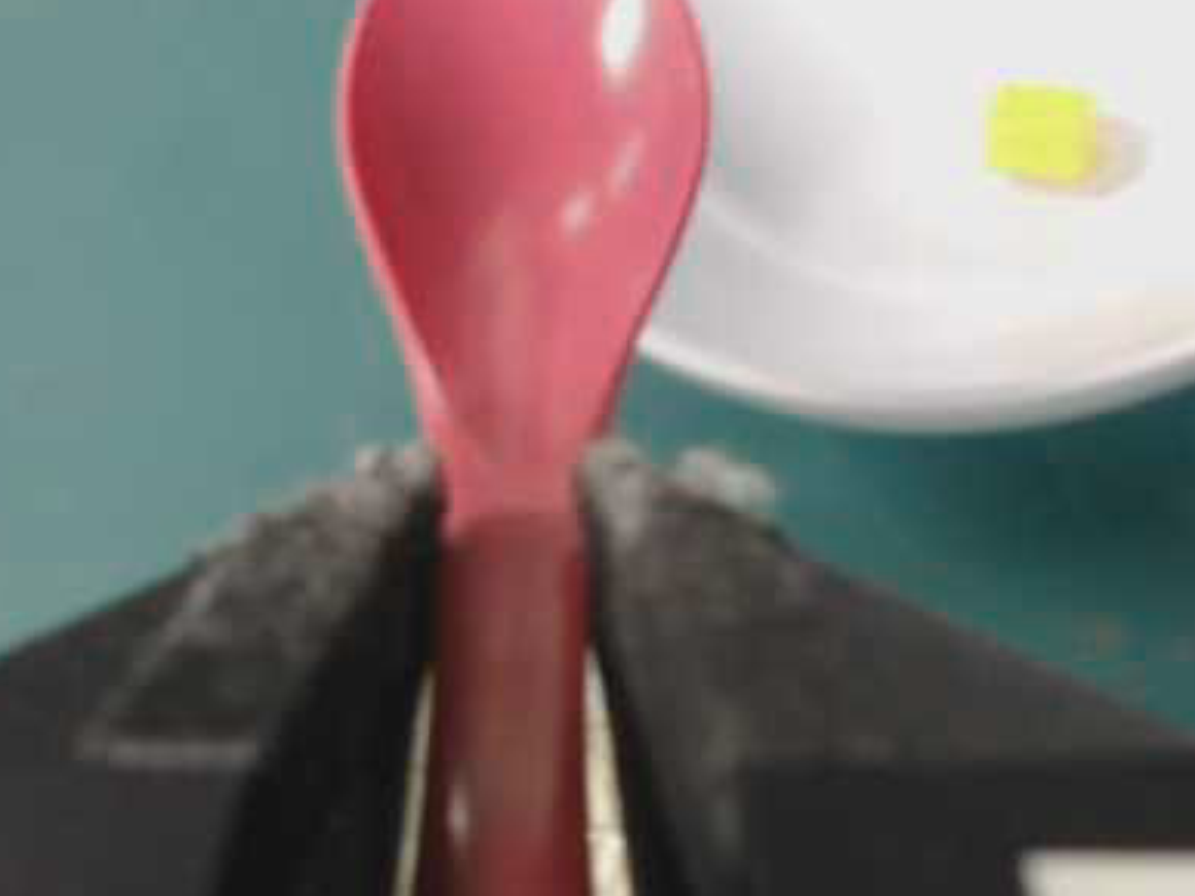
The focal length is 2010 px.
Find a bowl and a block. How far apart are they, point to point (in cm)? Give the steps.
Bowl: pixel (863, 335), depth: about 29.4 cm
Block: pixel (1045, 134), depth: about 29.8 cm
Difference in the image plane: about 4.1 cm
Depth difference = 29.8 - 29.4 = 0.4 cm
Total distance = sqrt(difference in the image plane^2 + depth difference^2) = sqrt(4.1^2 + 0.4^2) = 4.1 cm
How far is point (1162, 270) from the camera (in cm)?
28.6
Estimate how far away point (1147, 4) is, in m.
0.311
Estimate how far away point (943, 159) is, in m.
0.313
